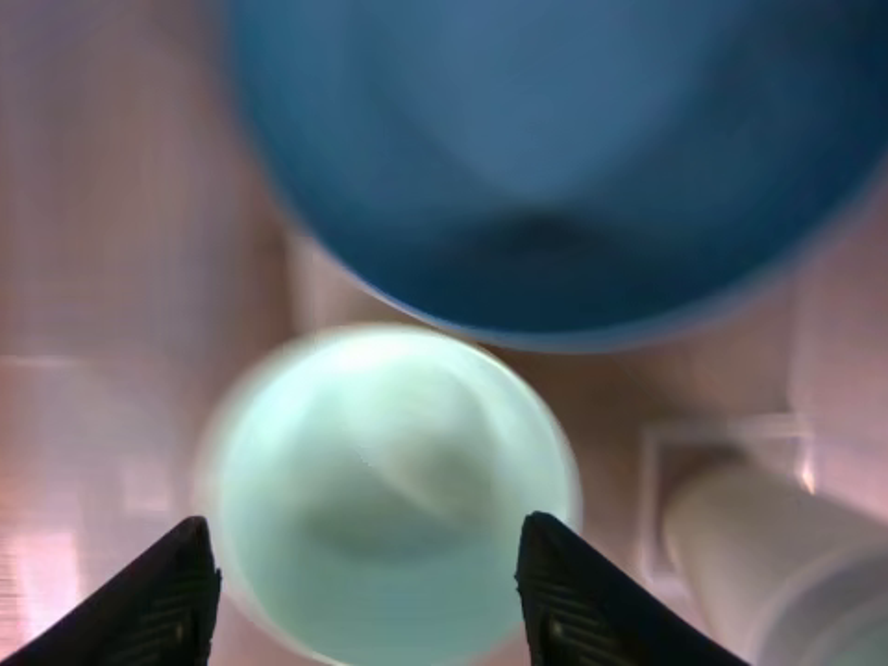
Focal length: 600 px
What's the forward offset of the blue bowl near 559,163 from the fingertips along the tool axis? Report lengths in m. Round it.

0.15m

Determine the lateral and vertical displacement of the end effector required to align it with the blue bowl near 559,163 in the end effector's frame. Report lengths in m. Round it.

0.07m right and 0.03m up

